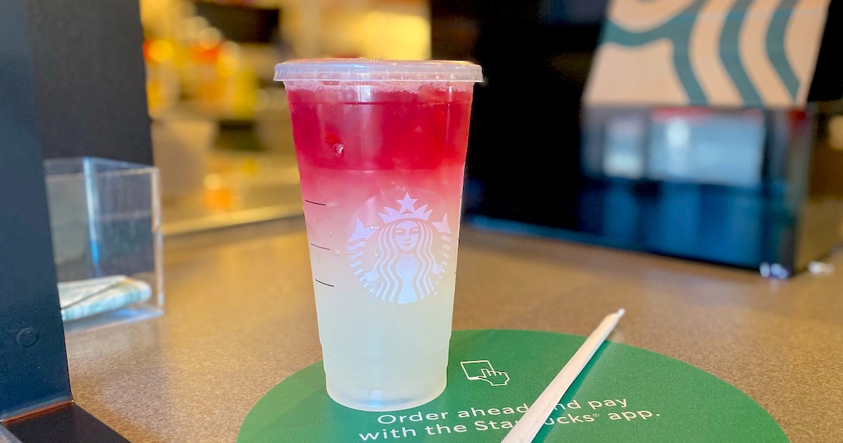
Determine whether the cup lid or the ombre red and white drink is larger by longest dimension. Answer in a sentence.
=> Comparing the real dimensions of the cup lid and the ombre red and white drink, the bigger is the ombre red and white drink.
Work out whether the cup lid or the clear acrylic holder is the more distant one. Answer in a sentence.
=> Seen from the camera, of the cup lid and the clear acrylic holder the further one is the clear acrylic holder.
From this vantage point, how far off is the ombre red and white drink in centimetres? Answer in a sentence.
=> The distance from the camera to the ombre red and white drink is 47.1 centimeters.
